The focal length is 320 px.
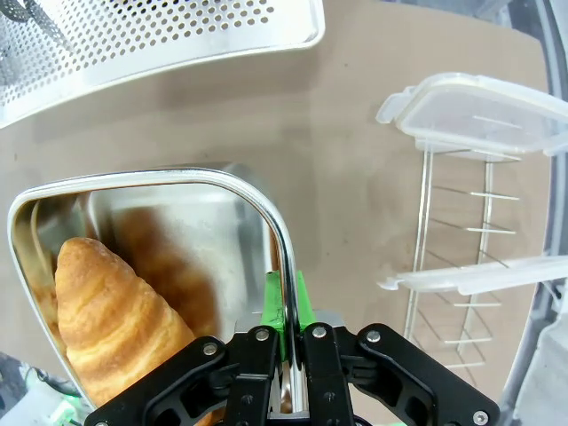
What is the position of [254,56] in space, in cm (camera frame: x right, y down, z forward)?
(-3.6, -19.7, 35.3)

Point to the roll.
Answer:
(110,319)

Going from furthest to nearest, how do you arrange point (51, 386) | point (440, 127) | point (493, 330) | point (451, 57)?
1. point (51, 386)
2. point (493, 330)
3. point (451, 57)
4. point (440, 127)

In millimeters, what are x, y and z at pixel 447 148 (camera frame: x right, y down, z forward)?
(193, -86, 343)

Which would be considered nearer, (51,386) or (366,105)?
(366,105)

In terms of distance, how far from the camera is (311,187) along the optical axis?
37.2cm

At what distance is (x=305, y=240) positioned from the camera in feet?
1.253

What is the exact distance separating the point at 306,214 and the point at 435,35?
28.3 cm

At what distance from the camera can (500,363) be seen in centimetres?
38.8

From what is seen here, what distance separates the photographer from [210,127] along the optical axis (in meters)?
0.370

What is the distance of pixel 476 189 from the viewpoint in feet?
1.165

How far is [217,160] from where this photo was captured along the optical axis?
1.229ft

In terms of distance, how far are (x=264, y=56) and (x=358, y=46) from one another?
0.115m

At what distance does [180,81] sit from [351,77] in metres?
0.209

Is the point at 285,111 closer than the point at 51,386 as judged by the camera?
Yes

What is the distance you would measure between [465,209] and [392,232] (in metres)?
0.101

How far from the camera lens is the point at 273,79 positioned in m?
0.356

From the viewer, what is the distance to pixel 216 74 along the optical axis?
1.178ft
